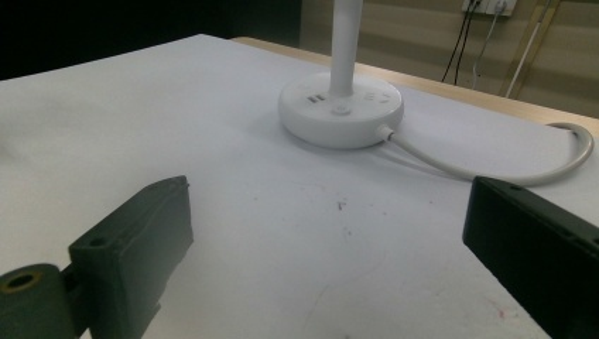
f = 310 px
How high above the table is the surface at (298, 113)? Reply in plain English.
Its height is 2.8 cm.

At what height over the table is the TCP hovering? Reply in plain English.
I'd estimate 7.3 cm.

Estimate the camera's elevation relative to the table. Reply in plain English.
It's 14.6 cm up.

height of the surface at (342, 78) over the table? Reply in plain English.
Its height is 4.7 cm.

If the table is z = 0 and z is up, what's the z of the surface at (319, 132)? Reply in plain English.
It's 1.8 cm up.

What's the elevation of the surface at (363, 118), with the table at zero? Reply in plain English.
Its height is 3.0 cm.

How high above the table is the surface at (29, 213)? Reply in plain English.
Its height is 0.0 cm.

